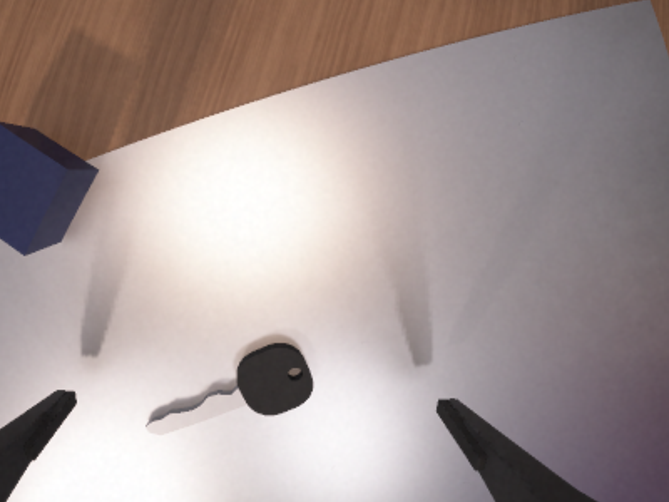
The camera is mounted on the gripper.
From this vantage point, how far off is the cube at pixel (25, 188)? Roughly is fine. Looks like 3 inches.
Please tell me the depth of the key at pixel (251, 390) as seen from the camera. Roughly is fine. Depth: 5 inches.
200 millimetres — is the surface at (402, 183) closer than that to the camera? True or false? True.
